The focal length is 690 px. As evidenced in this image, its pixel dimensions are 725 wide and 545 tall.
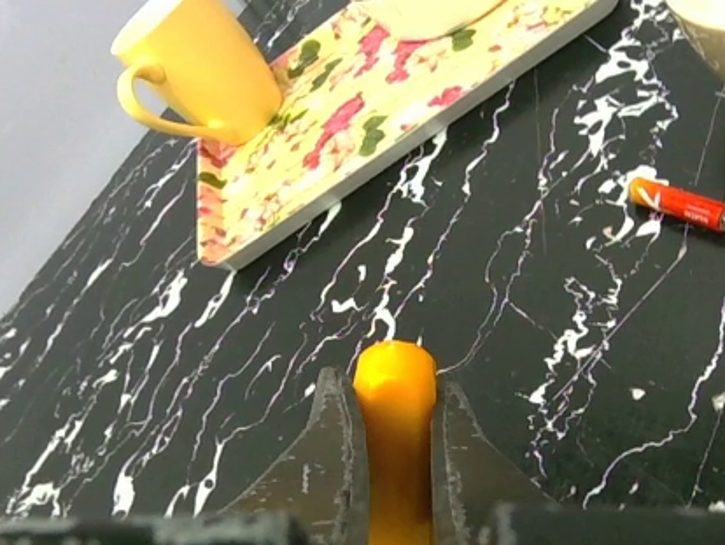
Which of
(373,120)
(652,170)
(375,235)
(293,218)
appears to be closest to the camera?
(652,170)

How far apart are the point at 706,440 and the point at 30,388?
0.454 metres

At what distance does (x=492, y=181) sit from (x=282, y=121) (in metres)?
0.224

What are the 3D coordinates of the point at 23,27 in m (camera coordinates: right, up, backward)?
(-0.300, 0.217, -0.646)

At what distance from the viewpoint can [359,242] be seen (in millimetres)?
373

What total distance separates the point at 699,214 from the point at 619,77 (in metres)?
0.113

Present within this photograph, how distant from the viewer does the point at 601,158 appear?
305 mm

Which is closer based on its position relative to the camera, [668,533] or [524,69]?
[668,533]

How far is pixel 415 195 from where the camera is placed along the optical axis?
37.0 cm

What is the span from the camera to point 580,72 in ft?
1.155

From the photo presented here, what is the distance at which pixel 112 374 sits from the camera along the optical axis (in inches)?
17.45

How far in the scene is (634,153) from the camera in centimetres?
29.5

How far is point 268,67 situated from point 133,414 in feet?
0.895

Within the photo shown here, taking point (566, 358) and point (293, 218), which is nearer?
point (566, 358)

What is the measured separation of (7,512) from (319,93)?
13.33 inches

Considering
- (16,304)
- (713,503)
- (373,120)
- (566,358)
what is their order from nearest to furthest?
1. (713,503)
2. (566,358)
3. (373,120)
4. (16,304)

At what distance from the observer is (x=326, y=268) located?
37.7cm

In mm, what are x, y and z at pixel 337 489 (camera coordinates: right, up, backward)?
(-3, -28, -87)

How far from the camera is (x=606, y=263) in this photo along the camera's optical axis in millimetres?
267

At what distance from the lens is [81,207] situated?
0.685m

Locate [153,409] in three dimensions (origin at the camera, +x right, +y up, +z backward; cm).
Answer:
(-11.7, -7.7, -39.2)

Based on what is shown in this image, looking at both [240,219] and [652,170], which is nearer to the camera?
[652,170]

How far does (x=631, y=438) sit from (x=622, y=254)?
0.262 feet
